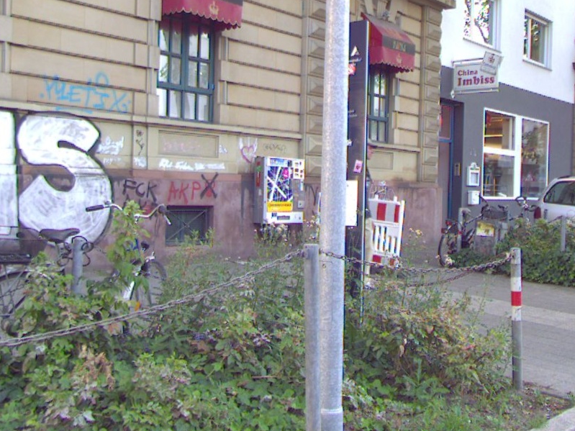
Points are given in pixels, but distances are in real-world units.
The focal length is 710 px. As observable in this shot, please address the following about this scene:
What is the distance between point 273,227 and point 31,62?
5052 millimetres

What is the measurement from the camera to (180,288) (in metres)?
4.65

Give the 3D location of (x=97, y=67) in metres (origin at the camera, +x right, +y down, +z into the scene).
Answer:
(-2.47, -1.85, 9.13)

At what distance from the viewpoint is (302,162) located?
12206 millimetres

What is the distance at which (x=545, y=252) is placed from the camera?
34.2 ft

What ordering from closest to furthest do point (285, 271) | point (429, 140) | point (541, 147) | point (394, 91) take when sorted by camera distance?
point (285, 271)
point (394, 91)
point (429, 140)
point (541, 147)

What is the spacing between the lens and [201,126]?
10522mm

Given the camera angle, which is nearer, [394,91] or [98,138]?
[98,138]

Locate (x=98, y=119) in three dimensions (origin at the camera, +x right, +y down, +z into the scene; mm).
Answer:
(-2474, -1216, 9279)

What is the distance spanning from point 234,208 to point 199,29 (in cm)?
267

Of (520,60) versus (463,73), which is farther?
(520,60)

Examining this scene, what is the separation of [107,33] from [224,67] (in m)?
2.10

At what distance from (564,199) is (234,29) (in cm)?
776

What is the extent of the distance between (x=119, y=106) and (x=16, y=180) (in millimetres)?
1784

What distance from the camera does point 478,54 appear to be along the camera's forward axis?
15686 millimetres

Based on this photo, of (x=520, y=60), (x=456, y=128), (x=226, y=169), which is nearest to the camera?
(x=226, y=169)

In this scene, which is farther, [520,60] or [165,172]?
[520,60]

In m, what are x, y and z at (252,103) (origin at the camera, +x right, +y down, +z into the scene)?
(-0.56, -1.75, 11.43)

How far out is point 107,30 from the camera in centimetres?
925

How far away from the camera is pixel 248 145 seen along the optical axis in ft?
37.3

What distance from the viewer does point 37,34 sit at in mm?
8524

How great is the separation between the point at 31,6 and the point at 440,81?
10022 millimetres

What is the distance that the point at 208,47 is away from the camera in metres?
10.7
